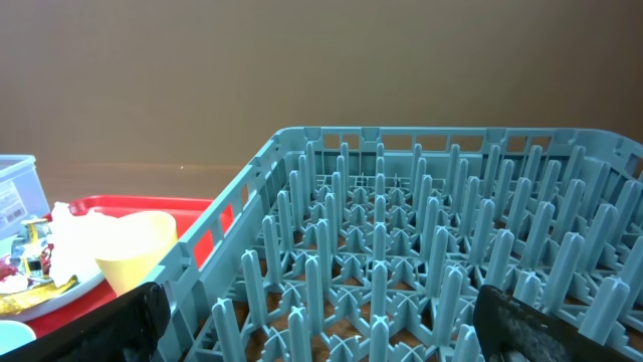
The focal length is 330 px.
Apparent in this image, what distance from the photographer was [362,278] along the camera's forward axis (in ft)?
1.112

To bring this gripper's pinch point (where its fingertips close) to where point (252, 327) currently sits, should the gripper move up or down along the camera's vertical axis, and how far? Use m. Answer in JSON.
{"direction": "down", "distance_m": 0.095}

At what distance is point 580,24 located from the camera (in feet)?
1.617

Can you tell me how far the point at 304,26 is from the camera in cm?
55.0

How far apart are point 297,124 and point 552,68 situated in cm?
43.4

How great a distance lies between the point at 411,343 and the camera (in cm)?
28.4

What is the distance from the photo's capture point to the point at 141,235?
0.992 ft

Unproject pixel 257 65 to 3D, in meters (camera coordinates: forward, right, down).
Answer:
(0.588, -0.110, -0.206)

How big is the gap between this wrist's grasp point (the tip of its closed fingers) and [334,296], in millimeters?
237

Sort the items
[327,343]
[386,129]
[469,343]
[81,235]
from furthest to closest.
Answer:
[386,129]
[81,235]
[327,343]
[469,343]

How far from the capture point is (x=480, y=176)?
0.499 meters

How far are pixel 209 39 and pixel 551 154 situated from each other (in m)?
0.593

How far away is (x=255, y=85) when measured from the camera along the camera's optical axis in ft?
1.978

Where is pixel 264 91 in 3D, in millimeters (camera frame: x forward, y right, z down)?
(604, -100, -164)

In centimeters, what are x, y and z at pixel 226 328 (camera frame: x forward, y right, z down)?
(24.1, -6.8, 11.0)

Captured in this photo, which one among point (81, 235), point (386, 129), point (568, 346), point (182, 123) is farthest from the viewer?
point (182, 123)

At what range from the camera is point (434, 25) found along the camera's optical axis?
521mm

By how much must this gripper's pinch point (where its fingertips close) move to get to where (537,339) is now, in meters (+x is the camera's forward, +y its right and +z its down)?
(-0.026, 0.046, -0.001)

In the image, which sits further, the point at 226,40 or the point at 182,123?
the point at 182,123

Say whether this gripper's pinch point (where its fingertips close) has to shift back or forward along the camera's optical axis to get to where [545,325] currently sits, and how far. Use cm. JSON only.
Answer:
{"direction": "back", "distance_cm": 2.7}

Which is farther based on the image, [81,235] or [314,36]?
[314,36]

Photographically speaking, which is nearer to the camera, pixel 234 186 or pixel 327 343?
pixel 327 343

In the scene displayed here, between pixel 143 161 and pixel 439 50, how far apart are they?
0.630 m

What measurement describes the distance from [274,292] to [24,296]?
0.240 meters

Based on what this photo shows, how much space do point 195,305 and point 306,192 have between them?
23.8cm

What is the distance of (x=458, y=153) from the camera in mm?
493

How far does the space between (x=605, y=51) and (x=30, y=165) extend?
34.67 inches
